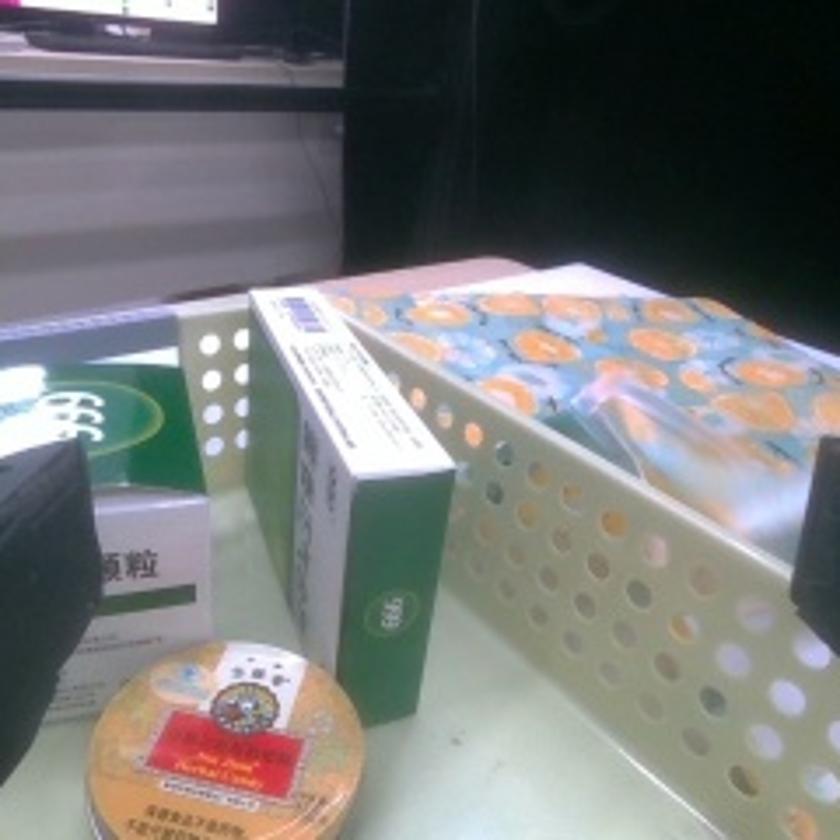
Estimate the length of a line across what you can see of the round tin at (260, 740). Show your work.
True size ≈ 6.8 cm
Edge pixels: (96, 740), (362, 740)
Size in pixels = 362 - 96 = 266 px
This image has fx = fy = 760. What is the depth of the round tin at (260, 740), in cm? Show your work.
Depth = focal length · true size / size in pixels = 760 · 6.8 / 266 = 19.4 cm
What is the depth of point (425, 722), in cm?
23.7
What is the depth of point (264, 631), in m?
0.267
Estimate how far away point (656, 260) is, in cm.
111.0
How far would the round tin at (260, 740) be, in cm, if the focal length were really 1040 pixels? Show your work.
Depth = focal length · true size / size in pixels = 1040 · 6.8 / 266 = 26.6 cm
